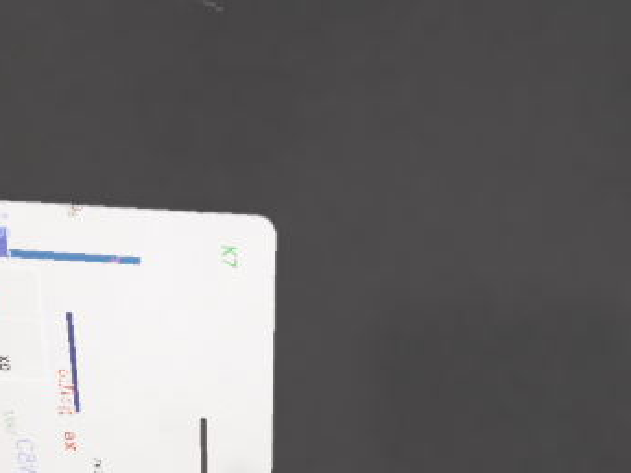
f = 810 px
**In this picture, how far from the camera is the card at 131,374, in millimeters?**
153 mm

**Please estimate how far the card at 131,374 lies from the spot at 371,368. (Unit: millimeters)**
44 mm

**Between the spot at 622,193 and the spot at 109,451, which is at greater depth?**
the spot at 109,451

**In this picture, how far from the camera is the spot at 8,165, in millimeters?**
140 mm

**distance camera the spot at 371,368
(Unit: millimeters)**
150 mm

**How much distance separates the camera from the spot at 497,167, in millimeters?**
133 mm

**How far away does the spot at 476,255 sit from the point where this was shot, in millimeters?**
140 mm

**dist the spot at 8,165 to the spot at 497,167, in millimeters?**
82 mm

